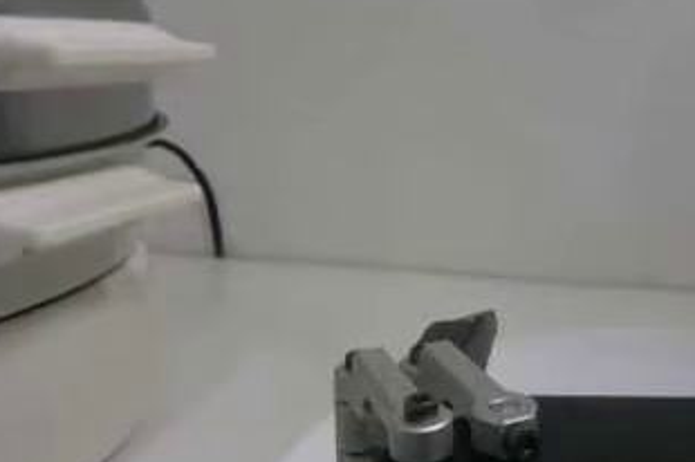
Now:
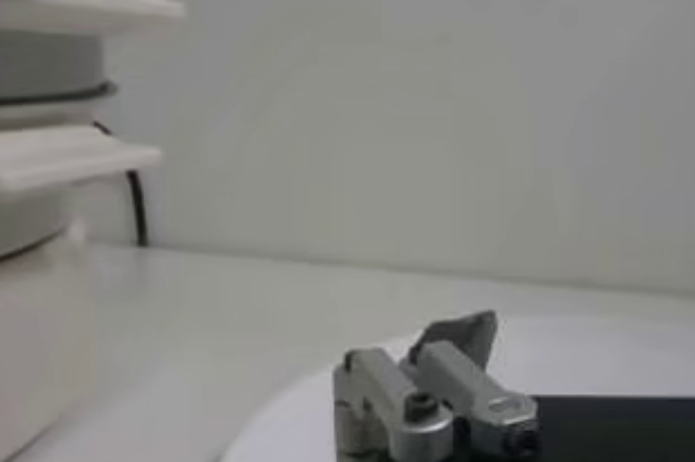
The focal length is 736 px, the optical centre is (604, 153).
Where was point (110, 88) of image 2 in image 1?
[161, 122]
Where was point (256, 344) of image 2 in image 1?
[313, 357]
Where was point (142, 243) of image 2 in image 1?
[217, 252]
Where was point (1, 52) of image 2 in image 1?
[43, 107]
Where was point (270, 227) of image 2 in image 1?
[332, 235]
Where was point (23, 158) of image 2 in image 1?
[64, 209]
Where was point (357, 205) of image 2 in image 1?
[413, 212]
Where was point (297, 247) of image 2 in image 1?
[358, 254]
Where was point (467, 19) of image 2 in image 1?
[511, 24]
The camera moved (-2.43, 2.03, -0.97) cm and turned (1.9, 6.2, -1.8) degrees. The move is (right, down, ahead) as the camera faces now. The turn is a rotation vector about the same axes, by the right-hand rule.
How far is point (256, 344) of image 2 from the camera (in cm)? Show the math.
In image 1: (313, 357)
Lens distortion: small
Without the rotation = (313, 357) rotated by (-1.9, -6.2, 1.8) degrees = (206, 384)
Shift in x = 206 - 256 = -50 px
Pixels from centre = 206 - 604 = -398 px
Depth = (focal length · move right - pixels from centre · move ahead) / shift = (736 · (-2.43) - (-398) · (-0.97)) / (-50) = (-1788.48 - 386.06) / (-50) = -2174.54 / (-50) = 43.5 cm
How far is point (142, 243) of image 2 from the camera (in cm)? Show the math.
In image 1: (217, 252)
Lens distortion: small
Without the rotation = (217, 252) rotated by (-1.9, -6.2, 1.8) degrees = (103, 270)
Shift in x = 103 - 142 = -39 px
Pixels from centre = 103 - 604 = -501 px
Depth = (focal length · move right - pixels from centre · move ahead) / shift = (736 · (-2.43) - (-501) · (-0.97)) / (-39) = (-1788.48 - 485.97) / (-39) = -2274.45 / (-39) = 58.3 cm
